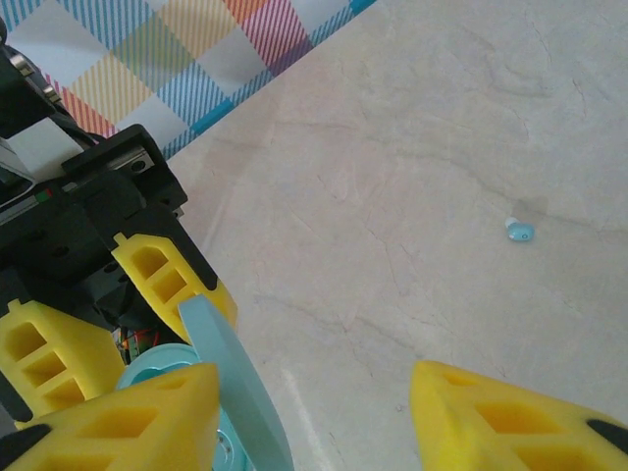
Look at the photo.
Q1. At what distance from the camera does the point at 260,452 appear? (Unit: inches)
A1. 3.7 inches

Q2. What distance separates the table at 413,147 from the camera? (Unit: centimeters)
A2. 45.5 centimeters

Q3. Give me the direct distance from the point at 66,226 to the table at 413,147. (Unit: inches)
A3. 15.4 inches

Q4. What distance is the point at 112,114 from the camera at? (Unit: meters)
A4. 0.619 meters

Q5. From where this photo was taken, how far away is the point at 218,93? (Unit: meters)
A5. 0.669 meters

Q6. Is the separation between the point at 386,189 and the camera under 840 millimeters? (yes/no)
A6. yes

